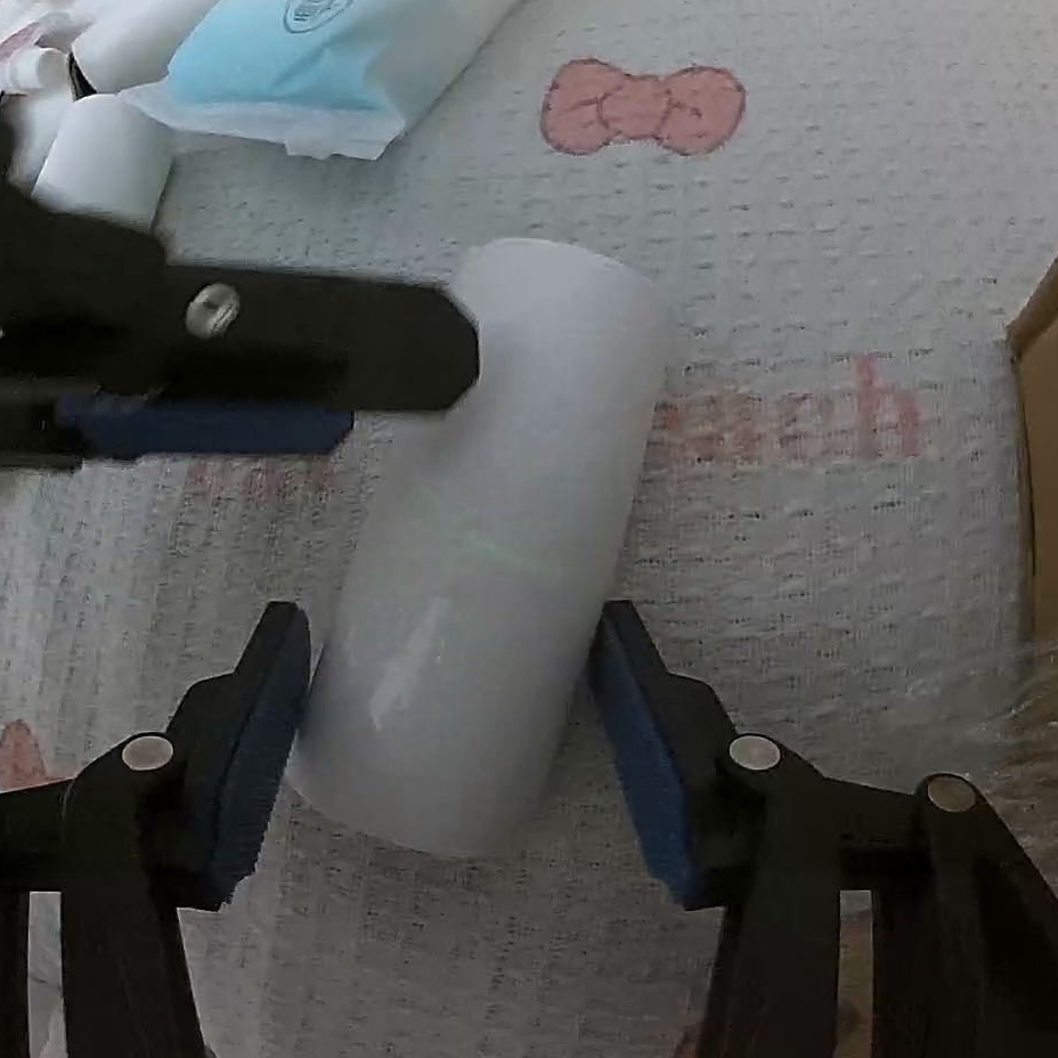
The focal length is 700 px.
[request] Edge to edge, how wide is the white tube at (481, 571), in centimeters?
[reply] 3.9 cm.
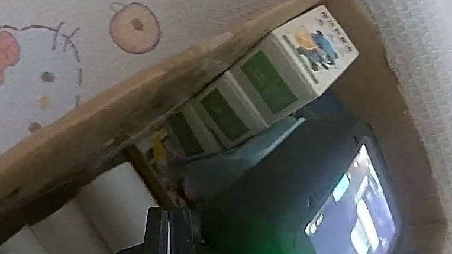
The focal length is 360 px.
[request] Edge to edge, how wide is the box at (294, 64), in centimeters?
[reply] 4.8 cm.
